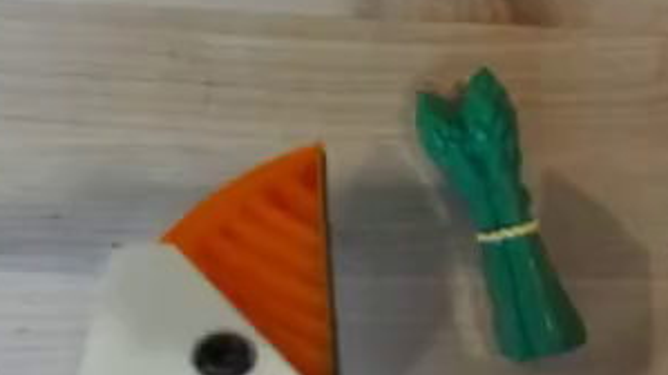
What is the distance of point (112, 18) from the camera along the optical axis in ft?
0.72

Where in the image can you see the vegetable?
(503, 228)

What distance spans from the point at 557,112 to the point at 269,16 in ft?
0.29

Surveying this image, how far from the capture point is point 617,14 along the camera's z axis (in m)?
0.24

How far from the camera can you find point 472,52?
234 millimetres

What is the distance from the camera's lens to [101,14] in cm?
22.0

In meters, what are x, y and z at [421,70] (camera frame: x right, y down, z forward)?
(0.025, -0.033, 0.232)

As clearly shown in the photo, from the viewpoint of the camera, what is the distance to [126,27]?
0.22 metres

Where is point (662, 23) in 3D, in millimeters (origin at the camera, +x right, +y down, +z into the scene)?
(97, -48, 241)

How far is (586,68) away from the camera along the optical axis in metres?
0.24

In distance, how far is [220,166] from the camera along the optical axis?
0.740 feet

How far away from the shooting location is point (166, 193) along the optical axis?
0.22 m
